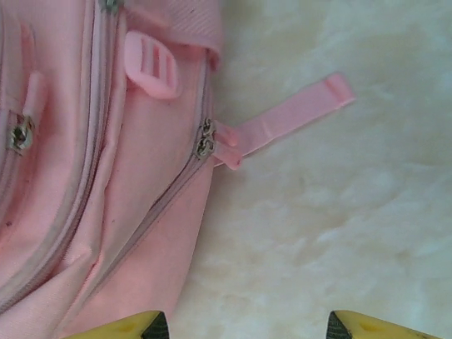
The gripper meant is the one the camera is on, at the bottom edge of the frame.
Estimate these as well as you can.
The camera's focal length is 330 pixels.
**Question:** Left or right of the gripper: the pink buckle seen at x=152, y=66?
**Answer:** left

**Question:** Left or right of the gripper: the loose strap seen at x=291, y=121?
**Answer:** right

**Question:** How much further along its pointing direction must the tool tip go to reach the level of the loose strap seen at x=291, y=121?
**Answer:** 19.1 centimeters

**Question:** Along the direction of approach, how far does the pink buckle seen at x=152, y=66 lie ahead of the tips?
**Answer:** 10.7 centimeters

